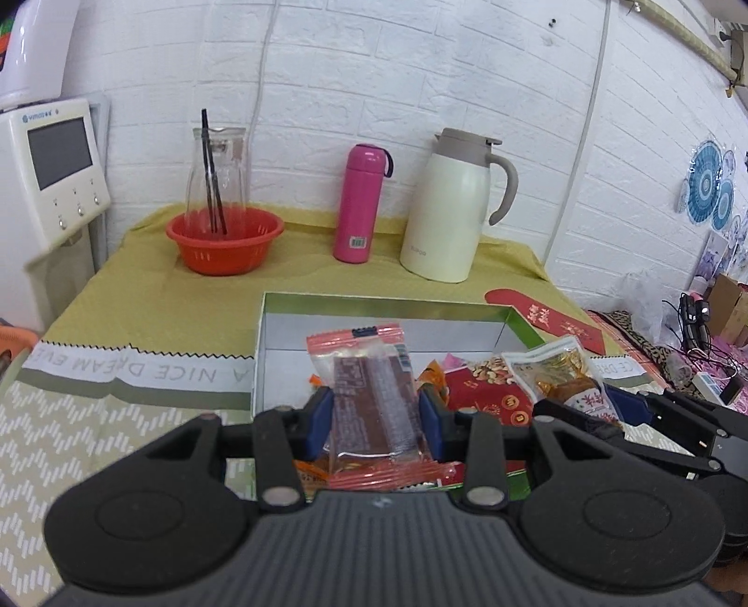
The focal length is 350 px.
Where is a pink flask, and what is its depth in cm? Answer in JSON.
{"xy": [358, 206], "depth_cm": 54.5}
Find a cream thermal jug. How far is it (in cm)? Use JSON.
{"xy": [449, 210], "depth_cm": 54.3}
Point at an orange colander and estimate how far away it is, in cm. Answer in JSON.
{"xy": [225, 243], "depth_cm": 41.1}
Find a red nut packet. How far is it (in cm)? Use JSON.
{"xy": [486, 392], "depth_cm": 28.5}
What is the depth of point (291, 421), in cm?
10.3
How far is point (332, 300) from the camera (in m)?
0.332
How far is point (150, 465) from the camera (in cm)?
5.7
